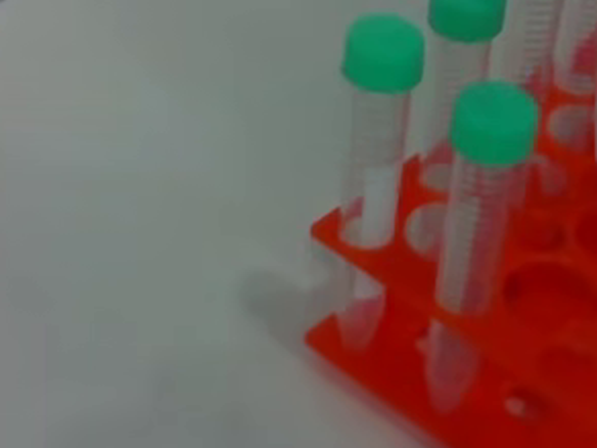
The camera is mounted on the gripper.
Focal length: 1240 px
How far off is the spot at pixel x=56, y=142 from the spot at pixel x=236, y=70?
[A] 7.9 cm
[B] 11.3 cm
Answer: [A] 7.9 cm
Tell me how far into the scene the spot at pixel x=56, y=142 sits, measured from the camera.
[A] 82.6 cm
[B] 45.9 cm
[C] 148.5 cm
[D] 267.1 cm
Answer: [B] 45.9 cm
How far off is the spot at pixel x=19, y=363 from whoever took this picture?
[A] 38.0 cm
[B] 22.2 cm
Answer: [A] 38.0 cm
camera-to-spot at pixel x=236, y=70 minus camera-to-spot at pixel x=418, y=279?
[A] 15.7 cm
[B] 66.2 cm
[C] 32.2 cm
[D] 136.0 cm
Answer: [A] 15.7 cm
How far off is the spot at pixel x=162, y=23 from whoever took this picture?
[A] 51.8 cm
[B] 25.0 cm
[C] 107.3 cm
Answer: [A] 51.8 cm
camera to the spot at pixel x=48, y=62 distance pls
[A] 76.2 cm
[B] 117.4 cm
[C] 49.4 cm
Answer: [C] 49.4 cm
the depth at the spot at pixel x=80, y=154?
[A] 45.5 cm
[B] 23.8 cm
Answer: [A] 45.5 cm
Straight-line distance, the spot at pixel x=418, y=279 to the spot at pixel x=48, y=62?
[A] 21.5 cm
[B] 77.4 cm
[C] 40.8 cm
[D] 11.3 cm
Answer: [A] 21.5 cm
